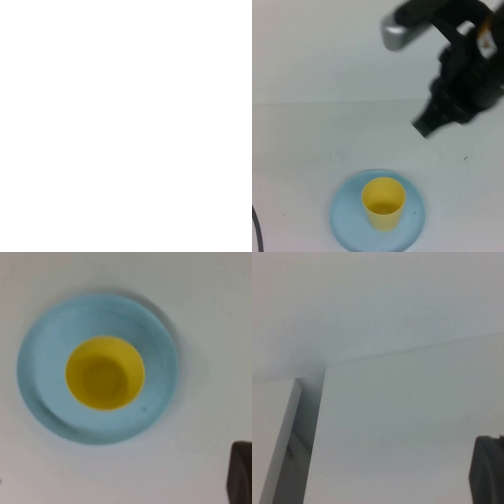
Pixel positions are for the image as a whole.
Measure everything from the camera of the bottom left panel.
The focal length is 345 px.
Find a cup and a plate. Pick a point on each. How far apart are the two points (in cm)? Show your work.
Cup: pixel (103, 372), depth ≈ 40.4 cm
Plate: pixel (42, 360), depth ≈ 40.3 cm
Difference in the image plane ≈ 7.3 cm
Depth difference = 40.4 − 40.3 = 0.1 cm
Distance = √(difference in the image plane² + depth difference²) = √(7.3² + 0.1²) = 7.3 cm
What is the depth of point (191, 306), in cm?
42.3
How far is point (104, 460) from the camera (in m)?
0.400
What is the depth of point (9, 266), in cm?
41.3
